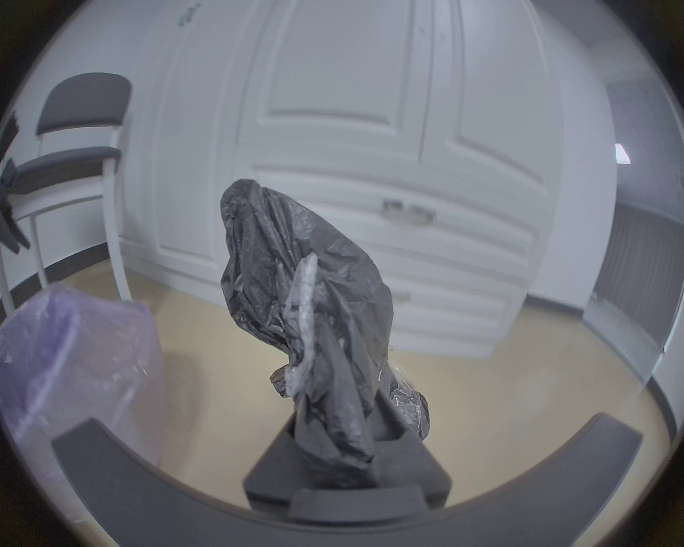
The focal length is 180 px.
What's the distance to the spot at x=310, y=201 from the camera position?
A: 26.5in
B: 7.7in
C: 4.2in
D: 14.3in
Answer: D
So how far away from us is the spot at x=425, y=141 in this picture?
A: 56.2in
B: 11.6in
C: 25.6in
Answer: B
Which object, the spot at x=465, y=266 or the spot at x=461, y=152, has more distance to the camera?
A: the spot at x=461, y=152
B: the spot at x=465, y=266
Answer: B
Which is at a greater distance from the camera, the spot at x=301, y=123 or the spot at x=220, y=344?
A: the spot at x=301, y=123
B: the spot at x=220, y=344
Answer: B
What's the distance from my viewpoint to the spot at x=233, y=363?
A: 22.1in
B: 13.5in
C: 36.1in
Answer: B
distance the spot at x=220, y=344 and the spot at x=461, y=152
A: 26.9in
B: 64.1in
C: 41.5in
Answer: A
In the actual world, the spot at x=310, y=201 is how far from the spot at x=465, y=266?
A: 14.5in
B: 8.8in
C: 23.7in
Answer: A
